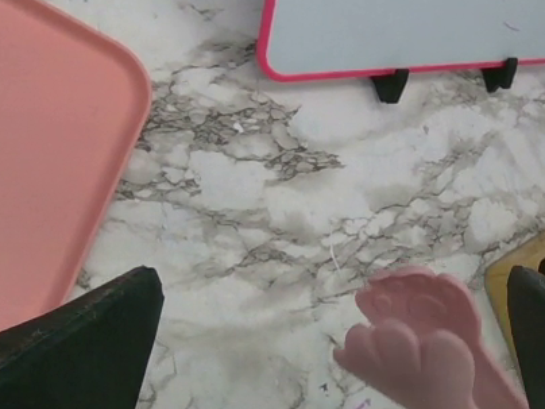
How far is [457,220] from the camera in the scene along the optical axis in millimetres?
512

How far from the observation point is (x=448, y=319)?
18.5 cm

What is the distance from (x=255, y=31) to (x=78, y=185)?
0.585 ft

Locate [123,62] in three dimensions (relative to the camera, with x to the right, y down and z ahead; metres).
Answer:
(-0.093, -0.090, 0.389)

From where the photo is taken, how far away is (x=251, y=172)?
424 millimetres

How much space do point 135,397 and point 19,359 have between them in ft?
0.155

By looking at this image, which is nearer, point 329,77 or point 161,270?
point 161,270

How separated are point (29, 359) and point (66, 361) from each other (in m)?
0.012

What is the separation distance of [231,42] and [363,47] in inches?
3.91

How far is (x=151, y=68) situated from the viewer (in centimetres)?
40.4

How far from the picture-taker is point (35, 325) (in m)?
0.109

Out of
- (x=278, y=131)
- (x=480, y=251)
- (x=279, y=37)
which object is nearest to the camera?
(x=279, y=37)

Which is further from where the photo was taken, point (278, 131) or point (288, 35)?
point (278, 131)

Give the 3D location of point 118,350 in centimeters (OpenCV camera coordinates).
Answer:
(-3.2, 3.1, 12.8)

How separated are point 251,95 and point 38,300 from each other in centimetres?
19.8

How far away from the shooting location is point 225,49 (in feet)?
1.425

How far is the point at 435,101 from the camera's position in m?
0.529

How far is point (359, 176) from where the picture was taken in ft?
1.540

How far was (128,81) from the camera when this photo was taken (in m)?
0.390

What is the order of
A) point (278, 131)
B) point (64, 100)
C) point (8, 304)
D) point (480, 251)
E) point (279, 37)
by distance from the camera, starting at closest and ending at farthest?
1. point (8, 304)
2. point (64, 100)
3. point (279, 37)
4. point (278, 131)
5. point (480, 251)

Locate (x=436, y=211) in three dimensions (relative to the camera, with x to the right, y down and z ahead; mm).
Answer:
(145, 6, 502)

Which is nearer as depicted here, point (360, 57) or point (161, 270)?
point (161, 270)

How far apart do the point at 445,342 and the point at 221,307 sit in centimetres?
23.3
